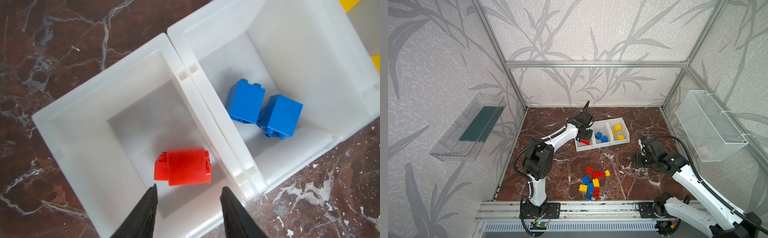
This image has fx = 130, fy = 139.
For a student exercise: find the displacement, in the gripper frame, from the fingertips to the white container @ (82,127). Head 102 millimeters to the left, 22 millimeters up and 51 millimeters forward.
